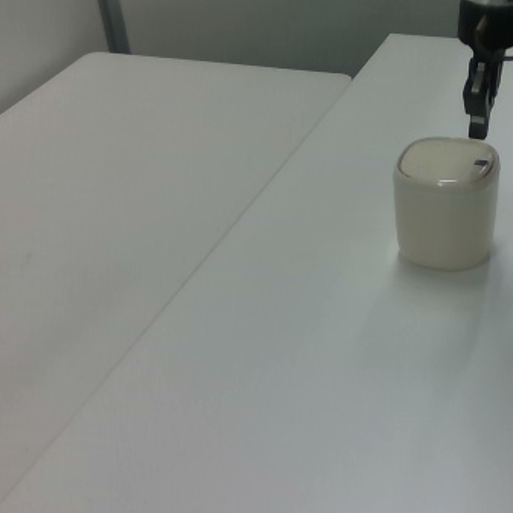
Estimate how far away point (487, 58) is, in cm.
105.8
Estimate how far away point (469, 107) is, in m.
1.098
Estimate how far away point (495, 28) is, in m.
1.035
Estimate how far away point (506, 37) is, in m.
1.044
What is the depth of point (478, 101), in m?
1.081
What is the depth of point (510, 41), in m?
1.050
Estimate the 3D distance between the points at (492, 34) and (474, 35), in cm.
2.1
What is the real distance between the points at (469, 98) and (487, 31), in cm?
7.8
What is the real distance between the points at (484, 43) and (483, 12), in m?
0.034
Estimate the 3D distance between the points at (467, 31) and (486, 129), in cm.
13.7
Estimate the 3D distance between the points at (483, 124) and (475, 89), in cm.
8.2
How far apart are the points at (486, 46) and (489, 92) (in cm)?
6.9
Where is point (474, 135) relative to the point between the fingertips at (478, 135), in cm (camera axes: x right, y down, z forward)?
-0.8, 0.2, -1.3
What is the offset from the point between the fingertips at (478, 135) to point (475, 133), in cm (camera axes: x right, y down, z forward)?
-0.6, 0.1, -1.6
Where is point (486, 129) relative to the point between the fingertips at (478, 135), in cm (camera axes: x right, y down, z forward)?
0.7, -0.5, -1.7
